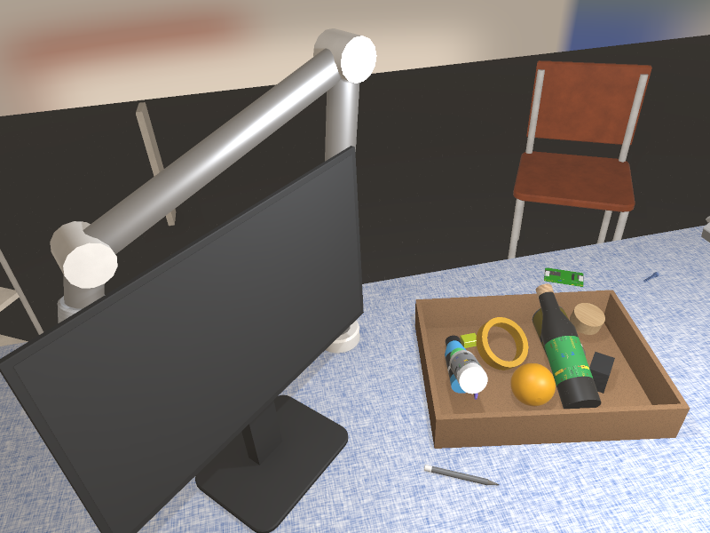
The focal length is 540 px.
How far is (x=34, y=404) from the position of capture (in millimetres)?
503

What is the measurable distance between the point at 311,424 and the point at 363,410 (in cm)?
9.6

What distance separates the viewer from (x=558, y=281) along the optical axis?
124.4 centimetres

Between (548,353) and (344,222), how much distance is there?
0.429m

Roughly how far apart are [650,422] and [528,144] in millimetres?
1717

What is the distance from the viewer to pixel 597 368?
961 mm

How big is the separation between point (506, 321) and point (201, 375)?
609 mm

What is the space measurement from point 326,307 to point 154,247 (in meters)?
2.140

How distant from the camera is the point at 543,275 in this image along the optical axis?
1264mm

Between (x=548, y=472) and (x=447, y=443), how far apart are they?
0.531 ft

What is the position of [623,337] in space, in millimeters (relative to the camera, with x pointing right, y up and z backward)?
(517, -136, -1041)

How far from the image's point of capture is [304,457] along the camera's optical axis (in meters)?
0.889

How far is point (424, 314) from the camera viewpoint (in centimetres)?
111.2

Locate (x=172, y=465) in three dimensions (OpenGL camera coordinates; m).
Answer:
(-0.233, -0.253, -0.689)

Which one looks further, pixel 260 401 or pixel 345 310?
pixel 345 310

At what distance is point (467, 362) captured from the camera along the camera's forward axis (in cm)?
89.6

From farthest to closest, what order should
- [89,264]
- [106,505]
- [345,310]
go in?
[345,310], [89,264], [106,505]

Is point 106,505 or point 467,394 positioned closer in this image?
point 106,505

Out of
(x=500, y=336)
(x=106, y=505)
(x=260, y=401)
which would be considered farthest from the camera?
(x=500, y=336)

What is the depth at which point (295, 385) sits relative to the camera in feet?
3.371

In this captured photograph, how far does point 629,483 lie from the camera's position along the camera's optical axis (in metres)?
0.834

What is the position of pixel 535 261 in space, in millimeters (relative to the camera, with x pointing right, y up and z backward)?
(438, 12, -1311)
